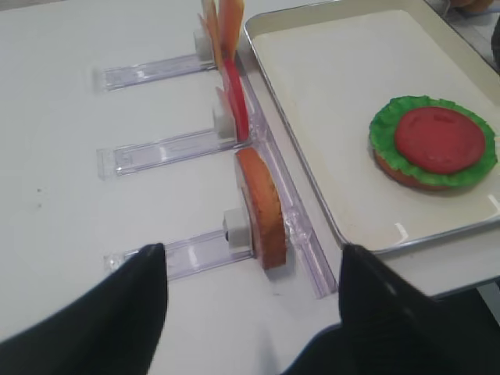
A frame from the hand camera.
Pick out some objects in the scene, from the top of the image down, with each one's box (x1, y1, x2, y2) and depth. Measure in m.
white rectangular tray: [245, 0, 500, 252]; 0.480 m
orange toy food slice: [219, 0, 245, 59]; 0.411 m
clear acrylic rack: [105, 56, 337, 298]; 0.340 m
red toy tomato slice: [222, 59, 249, 142]; 0.355 m
red toy tomato slice: [395, 107, 485, 174]; 0.368 m
brown toy bun slice: [236, 148, 287, 270]; 0.267 m
brown toy bun slice: [374, 152, 450, 191]; 0.364 m

